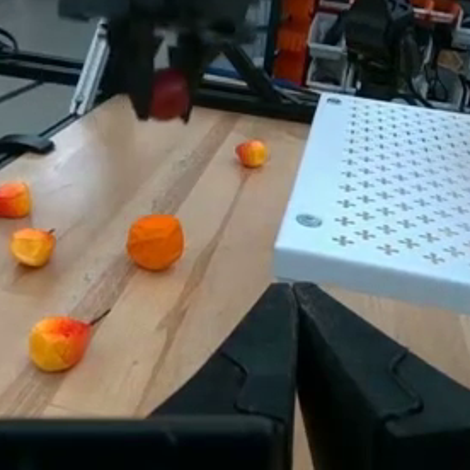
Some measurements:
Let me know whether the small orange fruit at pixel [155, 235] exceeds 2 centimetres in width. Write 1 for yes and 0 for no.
1
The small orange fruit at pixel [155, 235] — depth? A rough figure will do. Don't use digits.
Thirty-nine centimetres.
